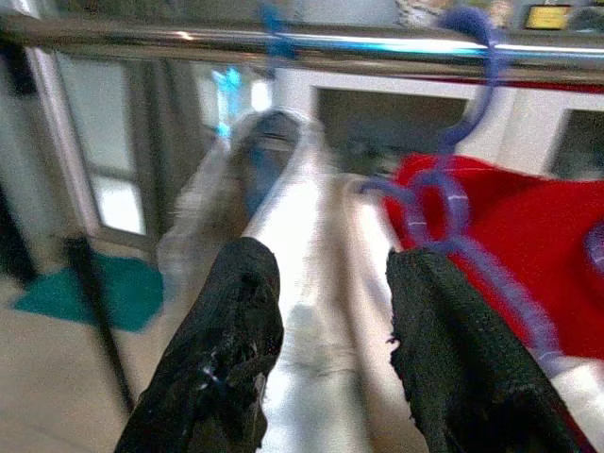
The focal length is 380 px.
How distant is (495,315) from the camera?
6.7cm

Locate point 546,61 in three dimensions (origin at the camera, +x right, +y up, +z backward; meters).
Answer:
(0.093, 0.061, -0.143)

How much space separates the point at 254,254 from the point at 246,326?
2.1 cm

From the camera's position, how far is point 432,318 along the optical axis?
7.3 centimetres

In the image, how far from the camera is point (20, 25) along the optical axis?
22.8cm

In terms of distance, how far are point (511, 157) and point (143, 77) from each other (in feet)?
2.773

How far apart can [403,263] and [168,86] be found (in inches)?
38.37

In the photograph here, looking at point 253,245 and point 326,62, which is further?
point 326,62

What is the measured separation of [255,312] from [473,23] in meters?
0.142

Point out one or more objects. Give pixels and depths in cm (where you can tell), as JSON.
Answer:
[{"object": "chrome rail", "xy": [359, 45], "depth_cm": 16.2}, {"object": "purple hanger", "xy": [453, 203]}]

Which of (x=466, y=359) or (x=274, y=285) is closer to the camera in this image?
(x=466, y=359)

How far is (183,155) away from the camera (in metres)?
0.992

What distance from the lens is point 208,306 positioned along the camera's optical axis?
2.73 inches

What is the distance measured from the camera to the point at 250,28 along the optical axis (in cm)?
17.5

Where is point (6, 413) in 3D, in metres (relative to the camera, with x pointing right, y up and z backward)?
(-0.701, -0.452, -0.898)

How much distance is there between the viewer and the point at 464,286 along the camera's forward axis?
0.073 meters

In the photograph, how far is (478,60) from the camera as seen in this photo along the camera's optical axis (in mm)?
150

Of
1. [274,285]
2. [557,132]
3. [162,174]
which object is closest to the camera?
[274,285]
